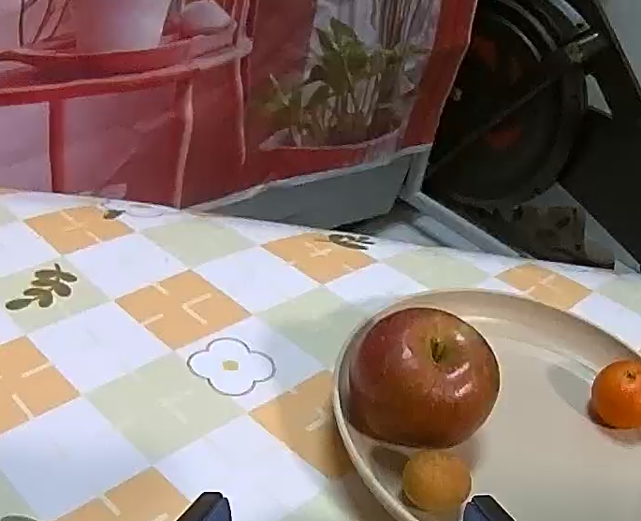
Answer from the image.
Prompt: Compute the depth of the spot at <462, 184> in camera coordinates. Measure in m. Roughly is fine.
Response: 1.48

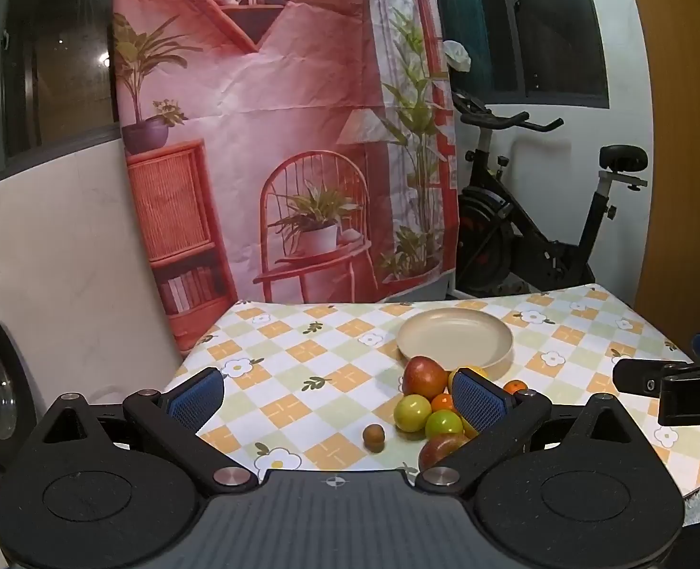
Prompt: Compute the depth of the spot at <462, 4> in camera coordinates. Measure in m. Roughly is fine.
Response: 1.58

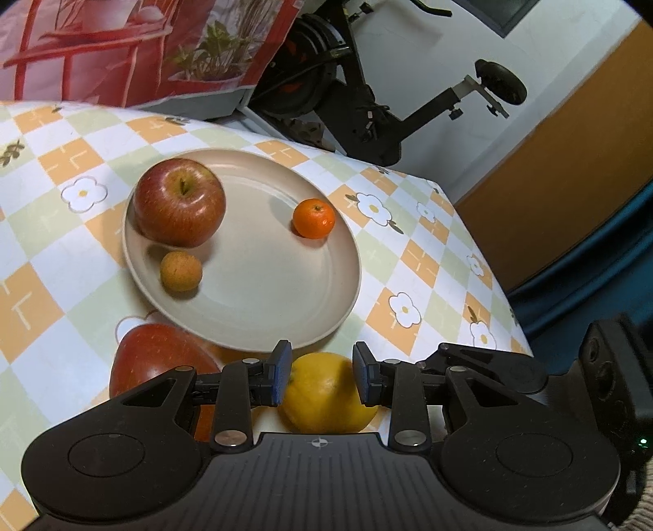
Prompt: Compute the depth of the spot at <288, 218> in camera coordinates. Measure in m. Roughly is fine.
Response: 0.28

